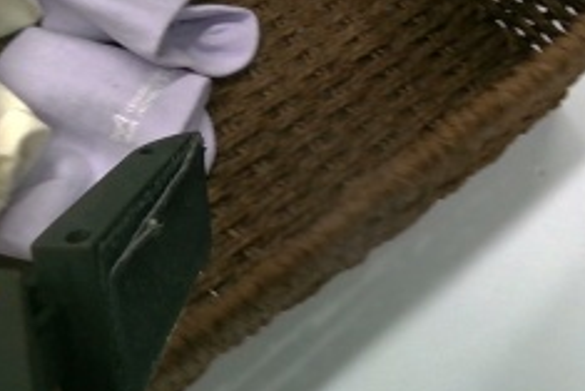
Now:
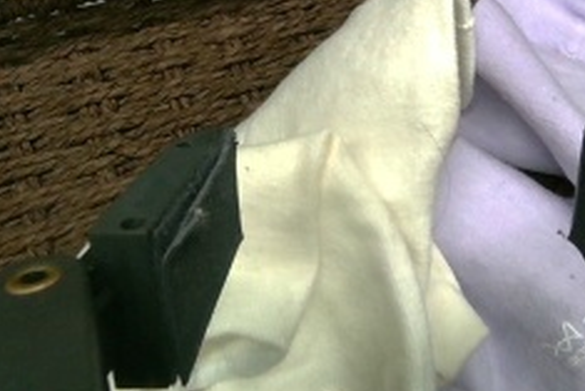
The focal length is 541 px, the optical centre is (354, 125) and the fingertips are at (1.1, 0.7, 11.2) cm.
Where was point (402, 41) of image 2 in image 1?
out of view
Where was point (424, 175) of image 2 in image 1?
out of view
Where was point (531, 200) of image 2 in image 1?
[83, 49]
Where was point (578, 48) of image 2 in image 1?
out of view
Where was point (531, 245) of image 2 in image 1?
[84, 75]
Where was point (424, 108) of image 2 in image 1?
out of view
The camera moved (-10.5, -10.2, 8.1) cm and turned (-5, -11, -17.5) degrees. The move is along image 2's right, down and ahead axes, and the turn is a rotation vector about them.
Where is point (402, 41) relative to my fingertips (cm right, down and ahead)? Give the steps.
Same point in image 1: out of view, so can't triangulate
Depth by eye ≈ 13.7 cm
Right of the camera = (x − centre x) × depth ÷ focal length = (402 − 354) × 13.7 ÷ 541 = 1.2 cm
Down from the camera = (y − centre y) × depth ÷ focal length = (41 − 125) × 13.7 ÷ 541 = -2.1 cm
From the fingertips = (right, down, depth) − fingertips = (1.2, -2.1, 13.7) − (1.1, 0.7, 11.2) = (0.1, -2.8, 2.5) cm
If I closed now, would that point be between the fingertips? no
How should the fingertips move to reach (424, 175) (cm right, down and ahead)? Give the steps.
Same point in image 1: out of view, so can't triangulate
Depth by eye ≈ 13.3 cm
Right of the camera = (x − centre x) × depth ÷ focal length = (424 − 354) × 13.3 ÷ 541 = 1.7 cm
Down from the camera = (y − centre y) × depth ÷ focal length = (175 − 125) × 13.3 ÷ 541 = 1.2 cm
From the fingertips = (right, down, depth) − fingertips = (1.7, 1.2, 13.3) − (1.1, 0.7, 11.2) = (0.6, 0.5, 2.1) cm
If I closed now, would that point be between the fingertips? no
